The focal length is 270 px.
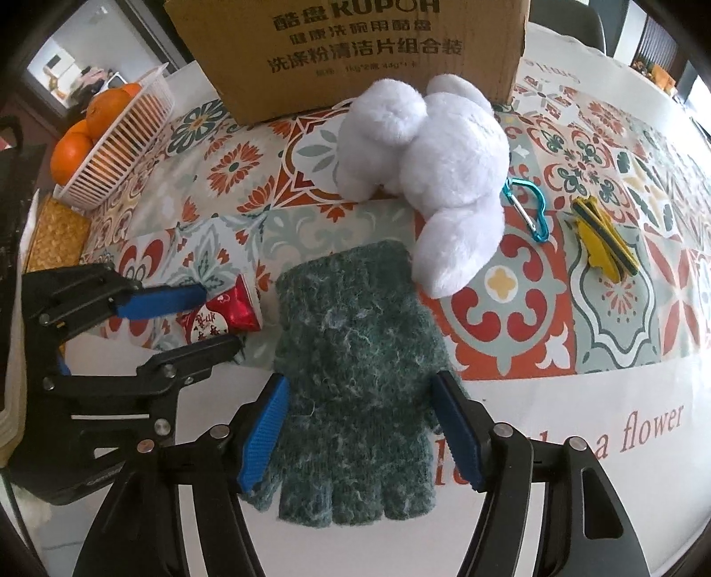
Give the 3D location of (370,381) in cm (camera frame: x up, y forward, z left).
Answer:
(-3.1, 10.8, -0.5)

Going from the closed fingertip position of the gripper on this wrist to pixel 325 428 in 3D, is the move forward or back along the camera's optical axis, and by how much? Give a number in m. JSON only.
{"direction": "back", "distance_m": 0.025}

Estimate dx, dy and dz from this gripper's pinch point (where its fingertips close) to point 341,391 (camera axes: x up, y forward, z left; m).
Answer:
(0.001, -0.021, 0.008)

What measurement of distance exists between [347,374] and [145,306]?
117 millimetres

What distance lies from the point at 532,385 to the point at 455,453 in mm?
68

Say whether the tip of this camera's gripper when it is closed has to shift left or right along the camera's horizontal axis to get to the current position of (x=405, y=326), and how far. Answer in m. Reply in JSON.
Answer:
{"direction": "right", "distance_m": 0.018}

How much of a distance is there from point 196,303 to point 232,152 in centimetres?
13.9

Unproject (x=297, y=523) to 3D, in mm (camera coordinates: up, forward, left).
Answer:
(-94, 89, 27)

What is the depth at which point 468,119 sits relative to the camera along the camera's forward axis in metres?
0.099

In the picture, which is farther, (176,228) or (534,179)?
(176,228)

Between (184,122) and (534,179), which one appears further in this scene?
(184,122)

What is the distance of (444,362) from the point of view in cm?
11.4

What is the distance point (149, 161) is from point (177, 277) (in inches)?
8.30

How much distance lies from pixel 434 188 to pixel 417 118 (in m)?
0.034

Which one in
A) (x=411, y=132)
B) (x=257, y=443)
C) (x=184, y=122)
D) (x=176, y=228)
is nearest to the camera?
(x=257, y=443)

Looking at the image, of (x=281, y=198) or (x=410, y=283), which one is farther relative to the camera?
(x=281, y=198)

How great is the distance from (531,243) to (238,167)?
0.710ft

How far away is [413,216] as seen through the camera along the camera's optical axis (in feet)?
0.487

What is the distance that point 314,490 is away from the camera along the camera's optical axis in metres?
0.094

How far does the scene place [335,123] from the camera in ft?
0.581

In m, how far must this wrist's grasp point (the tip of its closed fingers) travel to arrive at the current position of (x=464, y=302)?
0.065

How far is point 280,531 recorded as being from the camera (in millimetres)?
118

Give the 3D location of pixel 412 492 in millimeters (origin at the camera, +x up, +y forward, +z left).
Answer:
(-75, 90, -21)

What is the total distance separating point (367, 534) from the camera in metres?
0.112

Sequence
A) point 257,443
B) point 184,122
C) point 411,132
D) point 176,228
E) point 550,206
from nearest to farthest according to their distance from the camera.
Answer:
point 257,443, point 411,132, point 550,206, point 176,228, point 184,122

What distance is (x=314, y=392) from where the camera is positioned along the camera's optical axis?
0.364 feet

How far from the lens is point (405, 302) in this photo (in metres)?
0.114
